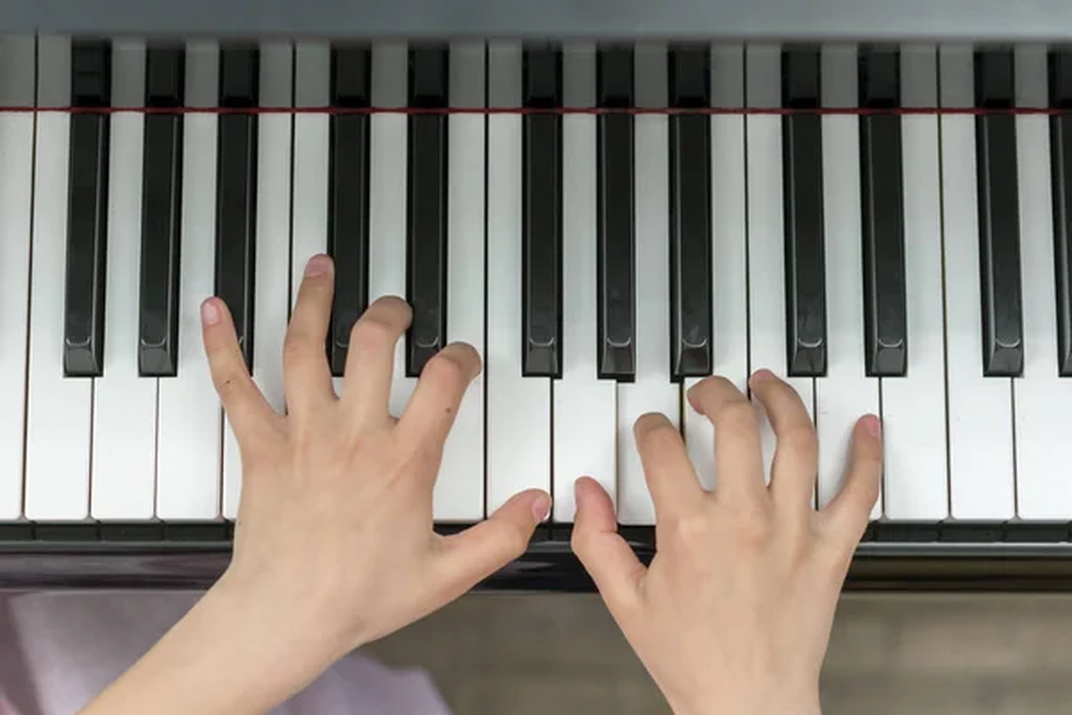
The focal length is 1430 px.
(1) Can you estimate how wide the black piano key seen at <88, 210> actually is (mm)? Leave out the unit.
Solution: 12
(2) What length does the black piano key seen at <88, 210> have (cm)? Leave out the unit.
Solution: 11.6
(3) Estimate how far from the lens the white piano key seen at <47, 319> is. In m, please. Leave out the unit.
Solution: 0.505
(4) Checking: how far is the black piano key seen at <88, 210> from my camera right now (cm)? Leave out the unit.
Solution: 50.2
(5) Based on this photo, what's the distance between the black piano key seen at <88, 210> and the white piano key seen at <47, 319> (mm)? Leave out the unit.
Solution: 41
